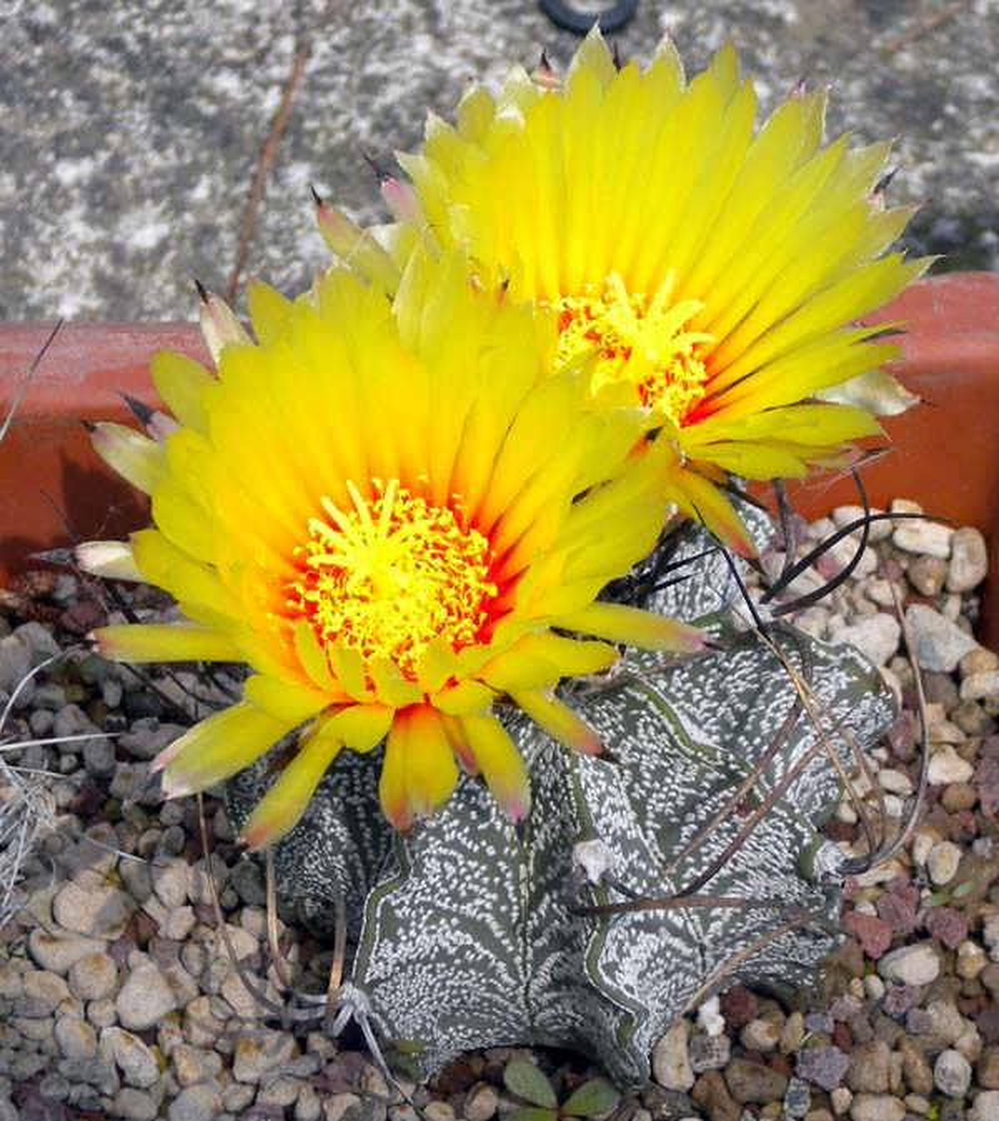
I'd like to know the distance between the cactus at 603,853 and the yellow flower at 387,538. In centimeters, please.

5.1

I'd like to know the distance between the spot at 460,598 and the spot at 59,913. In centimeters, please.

11.7

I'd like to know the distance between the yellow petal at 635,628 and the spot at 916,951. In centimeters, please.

13.8

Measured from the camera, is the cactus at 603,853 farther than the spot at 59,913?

no

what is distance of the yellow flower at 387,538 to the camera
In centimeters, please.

33.0

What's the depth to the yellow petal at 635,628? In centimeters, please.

29.9

